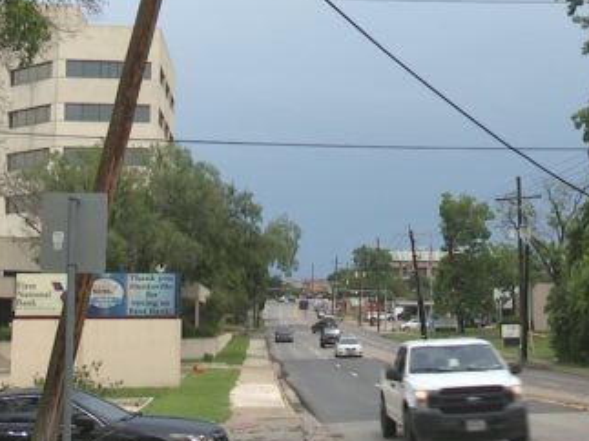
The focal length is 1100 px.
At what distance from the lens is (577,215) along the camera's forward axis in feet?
242

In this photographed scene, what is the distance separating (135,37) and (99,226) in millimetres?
2233

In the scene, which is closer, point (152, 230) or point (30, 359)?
point (30, 359)

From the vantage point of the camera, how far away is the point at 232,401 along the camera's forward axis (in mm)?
30753

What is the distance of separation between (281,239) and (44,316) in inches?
1383

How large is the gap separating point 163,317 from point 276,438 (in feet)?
61.4

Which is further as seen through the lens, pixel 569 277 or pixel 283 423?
pixel 569 277

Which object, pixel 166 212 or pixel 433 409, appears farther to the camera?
pixel 166 212

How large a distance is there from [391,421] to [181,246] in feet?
110

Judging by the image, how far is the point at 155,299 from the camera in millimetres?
39143

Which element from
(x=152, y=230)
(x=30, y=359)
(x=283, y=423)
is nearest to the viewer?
(x=283, y=423)

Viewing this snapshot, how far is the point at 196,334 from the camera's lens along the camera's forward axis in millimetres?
64846

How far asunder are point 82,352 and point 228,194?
26.9 metres

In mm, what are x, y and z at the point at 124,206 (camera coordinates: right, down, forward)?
(-7598, -637, 51319)

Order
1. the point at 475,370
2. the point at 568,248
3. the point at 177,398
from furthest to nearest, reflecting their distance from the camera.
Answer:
1. the point at 568,248
2. the point at 177,398
3. the point at 475,370

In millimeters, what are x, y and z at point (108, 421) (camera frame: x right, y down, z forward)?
(-2159, 2366, 13414)

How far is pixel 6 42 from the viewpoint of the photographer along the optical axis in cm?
1005

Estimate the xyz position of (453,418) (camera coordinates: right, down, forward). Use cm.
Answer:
(233, 291, 1613)

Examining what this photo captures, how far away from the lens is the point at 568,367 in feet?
195

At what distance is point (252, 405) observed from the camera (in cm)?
2951

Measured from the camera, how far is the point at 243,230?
65036mm

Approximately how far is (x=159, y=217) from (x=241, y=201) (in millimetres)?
12490

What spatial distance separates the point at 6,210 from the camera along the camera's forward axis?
7804cm
